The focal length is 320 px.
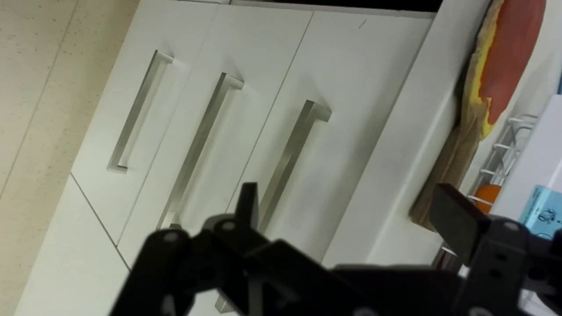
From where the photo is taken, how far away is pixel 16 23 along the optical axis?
2.895ft

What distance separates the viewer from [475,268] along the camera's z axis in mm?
87

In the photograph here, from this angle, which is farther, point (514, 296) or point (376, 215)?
point (376, 215)

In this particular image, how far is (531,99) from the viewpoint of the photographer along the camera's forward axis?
1.580 ft

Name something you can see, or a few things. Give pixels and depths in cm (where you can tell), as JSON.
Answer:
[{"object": "lowest drawer", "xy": [160, 101], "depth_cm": 66.1}, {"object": "wire rack", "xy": [504, 146]}, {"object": "counter", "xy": [421, 105], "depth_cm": 27.1}, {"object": "floor", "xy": [48, 114], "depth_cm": 101.7}, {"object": "top drawer", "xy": [336, 140], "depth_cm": 34.0}, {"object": "paddle", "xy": [500, 74], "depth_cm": 27.6}]

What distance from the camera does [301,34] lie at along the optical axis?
42.8 cm

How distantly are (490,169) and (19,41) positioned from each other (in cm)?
116.3

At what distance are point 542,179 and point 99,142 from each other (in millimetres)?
917

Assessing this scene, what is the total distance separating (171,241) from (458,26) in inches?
10.75

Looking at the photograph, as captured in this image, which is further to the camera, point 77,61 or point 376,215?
point 77,61

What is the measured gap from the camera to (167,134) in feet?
1.991

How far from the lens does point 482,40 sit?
237 millimetres

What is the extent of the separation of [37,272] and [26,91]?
0.537m

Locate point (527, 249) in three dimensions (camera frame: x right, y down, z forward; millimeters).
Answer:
(80, 30, 105)

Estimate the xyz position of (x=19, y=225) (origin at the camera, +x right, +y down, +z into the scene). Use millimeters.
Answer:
(-914, 232, 1125)

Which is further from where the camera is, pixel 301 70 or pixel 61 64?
pixel 61 64

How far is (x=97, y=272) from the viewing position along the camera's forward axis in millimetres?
690

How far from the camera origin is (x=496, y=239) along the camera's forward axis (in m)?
0.105
